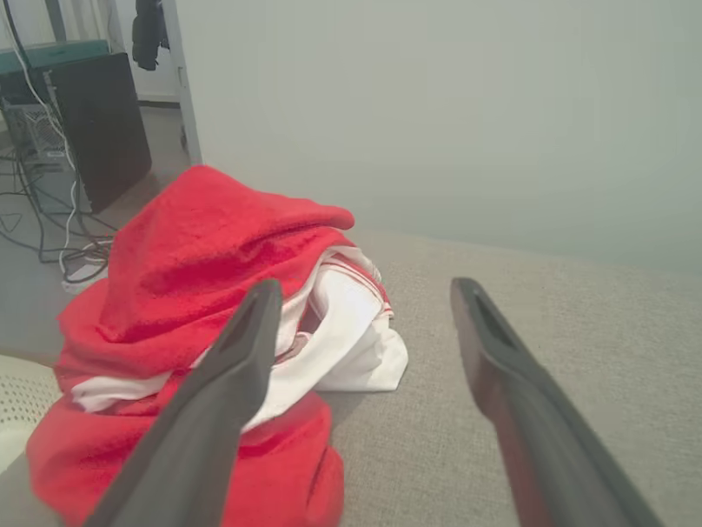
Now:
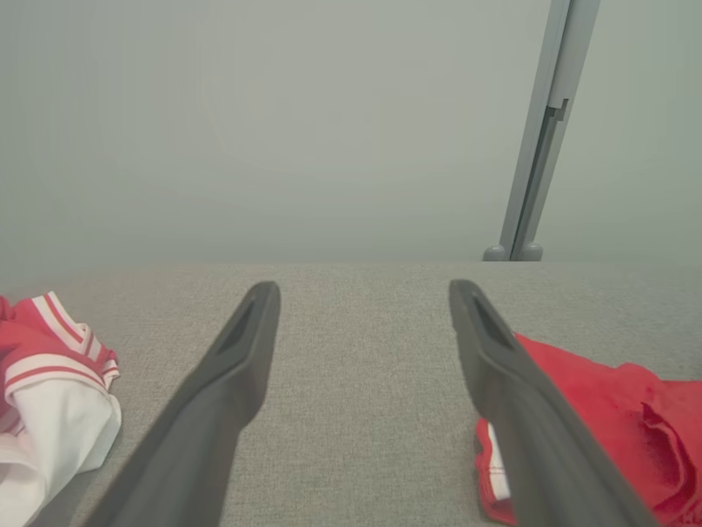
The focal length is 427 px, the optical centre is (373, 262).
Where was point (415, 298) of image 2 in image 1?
[687, 305]
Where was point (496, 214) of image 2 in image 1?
out of view
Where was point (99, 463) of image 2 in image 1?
[392, 386]
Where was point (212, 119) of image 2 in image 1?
[453, 106]
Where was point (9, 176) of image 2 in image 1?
[271, 145]
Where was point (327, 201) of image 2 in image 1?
[549, 198]
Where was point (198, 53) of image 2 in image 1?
[454, 42]
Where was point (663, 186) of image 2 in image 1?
out of view
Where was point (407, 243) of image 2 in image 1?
[630, 256]
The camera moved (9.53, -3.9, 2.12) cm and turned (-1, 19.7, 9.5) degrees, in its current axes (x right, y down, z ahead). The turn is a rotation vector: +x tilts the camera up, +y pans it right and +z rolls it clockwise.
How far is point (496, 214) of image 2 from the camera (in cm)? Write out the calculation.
Match in image 1: out of view, so can't triangulate
Estimated depth ~ 77.4 cm
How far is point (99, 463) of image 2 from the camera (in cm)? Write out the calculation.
Match in image 1: (392, 386)
Lens distortion: too large to triangulate
Estimated depth ~ 24.6 cm
